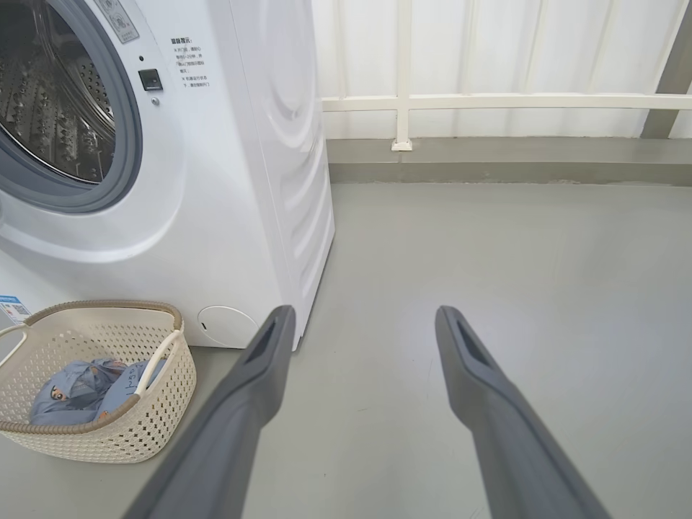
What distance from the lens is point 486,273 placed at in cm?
77.0

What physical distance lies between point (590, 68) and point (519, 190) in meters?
0.40

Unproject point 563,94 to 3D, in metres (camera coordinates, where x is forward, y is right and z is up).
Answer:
(1.037, 0.647, 0.493)

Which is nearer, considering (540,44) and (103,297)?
(103,297)

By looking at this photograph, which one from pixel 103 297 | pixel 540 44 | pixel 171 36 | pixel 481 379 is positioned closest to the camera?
pixel 481 379

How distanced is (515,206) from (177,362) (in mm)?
911

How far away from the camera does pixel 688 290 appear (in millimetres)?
674

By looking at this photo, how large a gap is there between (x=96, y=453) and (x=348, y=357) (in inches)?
14.68

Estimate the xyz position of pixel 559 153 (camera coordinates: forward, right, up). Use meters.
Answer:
(1.096, 0.668, 0.330)

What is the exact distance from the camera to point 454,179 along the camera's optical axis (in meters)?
1.13

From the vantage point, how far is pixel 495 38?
39.87 inches

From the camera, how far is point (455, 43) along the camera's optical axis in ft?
3.42

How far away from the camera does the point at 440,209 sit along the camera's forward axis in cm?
101.7

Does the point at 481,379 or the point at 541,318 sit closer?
the point at 481,379

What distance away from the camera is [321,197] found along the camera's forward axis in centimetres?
76.1

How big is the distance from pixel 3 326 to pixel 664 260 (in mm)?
1437

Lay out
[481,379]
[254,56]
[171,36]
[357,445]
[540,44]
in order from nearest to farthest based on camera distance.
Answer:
1. [481,379]
2. [171,36]
3. [254,56]
4. [357,445]
5. [540,44]

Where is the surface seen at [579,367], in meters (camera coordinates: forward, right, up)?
(0.561, 0.373, -0.174)

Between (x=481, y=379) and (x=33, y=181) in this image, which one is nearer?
(x=481, y=379)

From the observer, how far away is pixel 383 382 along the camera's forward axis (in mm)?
575

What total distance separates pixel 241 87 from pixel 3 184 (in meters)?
0.40

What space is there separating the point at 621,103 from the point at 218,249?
3.901ft

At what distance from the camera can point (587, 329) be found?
62.2 cm
